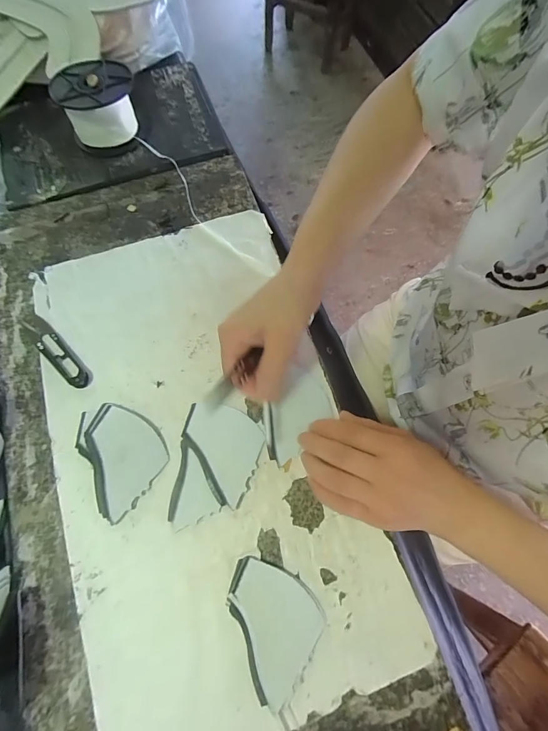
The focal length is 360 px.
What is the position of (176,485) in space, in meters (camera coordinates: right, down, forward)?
(-0.086, 0.105, 0.311)

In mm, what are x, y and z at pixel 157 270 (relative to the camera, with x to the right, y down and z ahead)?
(-129, -104, 393)

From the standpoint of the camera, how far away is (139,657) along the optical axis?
0.880ft

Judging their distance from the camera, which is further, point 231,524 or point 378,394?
point 378,394

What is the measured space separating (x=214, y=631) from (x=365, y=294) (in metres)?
1.12

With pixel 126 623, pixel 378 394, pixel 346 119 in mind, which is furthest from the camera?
pixel 346 119

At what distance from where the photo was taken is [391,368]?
0.44 meters

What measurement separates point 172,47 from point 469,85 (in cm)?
52.5

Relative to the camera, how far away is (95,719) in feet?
0.85

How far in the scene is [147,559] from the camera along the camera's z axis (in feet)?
0.95

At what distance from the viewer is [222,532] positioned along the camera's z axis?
0.974 ft

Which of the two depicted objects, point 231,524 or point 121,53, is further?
point 121,53

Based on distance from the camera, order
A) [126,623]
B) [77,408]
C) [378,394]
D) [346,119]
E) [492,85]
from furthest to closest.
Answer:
[346,119] > [378,394] > [77,408] > [126,623] > [492,85]

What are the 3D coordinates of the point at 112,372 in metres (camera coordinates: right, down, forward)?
(-0.158, 0.006, 0.348)

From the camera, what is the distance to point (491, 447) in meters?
0.26

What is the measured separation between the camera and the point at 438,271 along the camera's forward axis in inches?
15.42

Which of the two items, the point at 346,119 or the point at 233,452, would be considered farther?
the point at 346,119

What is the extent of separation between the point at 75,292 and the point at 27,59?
36.8 centimetres

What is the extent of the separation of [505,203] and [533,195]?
0.02 metres

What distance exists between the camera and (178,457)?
0.32 metres

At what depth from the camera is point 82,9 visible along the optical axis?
1.556 ft

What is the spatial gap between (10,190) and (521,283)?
54.9 cm

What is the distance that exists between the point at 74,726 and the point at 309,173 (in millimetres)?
1625
